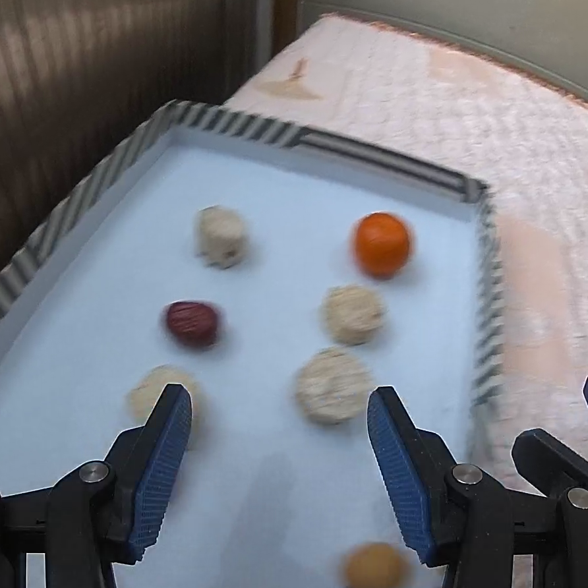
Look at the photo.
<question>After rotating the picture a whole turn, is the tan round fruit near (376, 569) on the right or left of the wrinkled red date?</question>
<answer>right</answer>
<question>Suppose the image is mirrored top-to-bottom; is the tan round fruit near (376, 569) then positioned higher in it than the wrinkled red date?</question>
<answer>yes</answer>
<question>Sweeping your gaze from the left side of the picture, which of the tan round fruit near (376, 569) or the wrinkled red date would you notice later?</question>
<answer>the tan round fruit</answer>
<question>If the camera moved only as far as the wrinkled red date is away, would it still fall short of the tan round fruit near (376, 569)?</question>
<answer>no</answer>
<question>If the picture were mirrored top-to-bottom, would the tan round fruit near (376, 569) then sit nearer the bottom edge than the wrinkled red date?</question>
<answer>no</answer>
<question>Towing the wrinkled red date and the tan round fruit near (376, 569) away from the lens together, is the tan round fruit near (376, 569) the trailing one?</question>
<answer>yes</answer>
